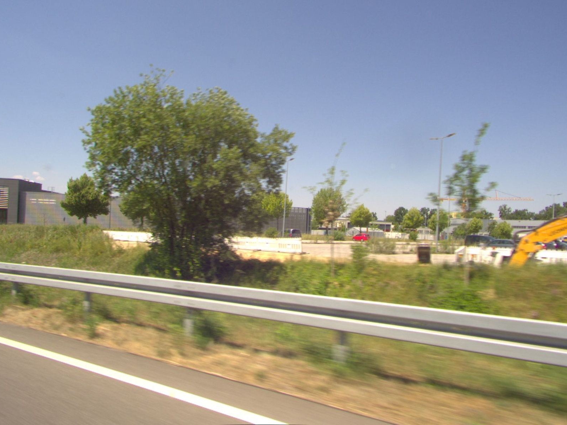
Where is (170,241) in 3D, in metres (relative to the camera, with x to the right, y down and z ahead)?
(-4.62, 1.13, 13.98)

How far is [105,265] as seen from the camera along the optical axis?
16.8 meters

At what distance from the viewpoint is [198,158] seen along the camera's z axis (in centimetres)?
1496

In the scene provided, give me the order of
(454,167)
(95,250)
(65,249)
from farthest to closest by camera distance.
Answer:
1. (65,249)
2. (95,250)
3. (454,167)

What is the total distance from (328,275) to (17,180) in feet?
286

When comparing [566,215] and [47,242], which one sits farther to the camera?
[47,242]

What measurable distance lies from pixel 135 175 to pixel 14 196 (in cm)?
8145

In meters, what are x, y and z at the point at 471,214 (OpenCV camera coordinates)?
(6.08, 0.06, 11.68)

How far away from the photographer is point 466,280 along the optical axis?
11.4 metres

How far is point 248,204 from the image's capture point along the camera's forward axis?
14.7 metres

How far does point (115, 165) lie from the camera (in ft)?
46.2

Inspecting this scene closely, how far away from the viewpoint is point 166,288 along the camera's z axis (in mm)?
13553

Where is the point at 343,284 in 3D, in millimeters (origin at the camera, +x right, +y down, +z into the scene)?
(2069, 2406, 12159)

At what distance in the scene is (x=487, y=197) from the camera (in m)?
11.6

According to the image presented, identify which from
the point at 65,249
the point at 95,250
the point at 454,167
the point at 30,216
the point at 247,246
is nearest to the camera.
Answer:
the point at 454,167

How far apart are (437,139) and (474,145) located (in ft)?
78.7

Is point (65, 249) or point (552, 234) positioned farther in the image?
point (65, 249)

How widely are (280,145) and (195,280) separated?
20.8 ft

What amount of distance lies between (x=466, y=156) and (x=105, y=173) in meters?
13.2

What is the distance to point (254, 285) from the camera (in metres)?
12.8

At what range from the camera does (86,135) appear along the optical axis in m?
14.0

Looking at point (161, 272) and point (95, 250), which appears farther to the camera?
point (95, 250)

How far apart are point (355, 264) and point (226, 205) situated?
5.51 meters
